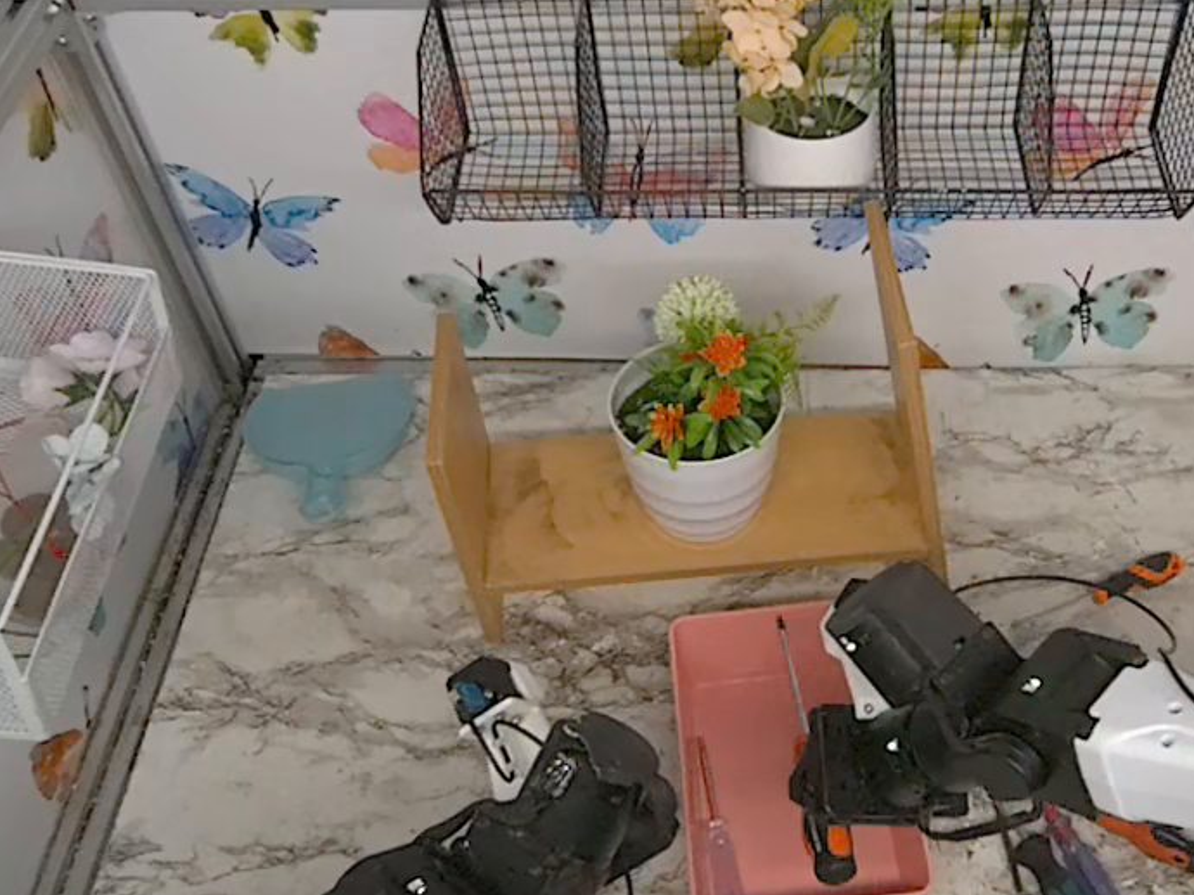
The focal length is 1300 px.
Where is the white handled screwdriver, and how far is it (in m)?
(720, 882), 0.906 m
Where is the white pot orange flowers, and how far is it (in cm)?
(698, 412), 90.1 cm
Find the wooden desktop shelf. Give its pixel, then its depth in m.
(852, 490), 1.049 m
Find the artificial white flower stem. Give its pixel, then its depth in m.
(83, 369), 0.769 m
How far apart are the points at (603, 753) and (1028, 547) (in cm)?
56.6
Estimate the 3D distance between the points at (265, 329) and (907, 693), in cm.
83.6
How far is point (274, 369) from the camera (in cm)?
126.3
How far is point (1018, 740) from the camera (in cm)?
61.7
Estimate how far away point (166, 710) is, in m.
1.005
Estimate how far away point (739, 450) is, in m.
0.922
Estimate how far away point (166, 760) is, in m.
0.981
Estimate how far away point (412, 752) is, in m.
0.983
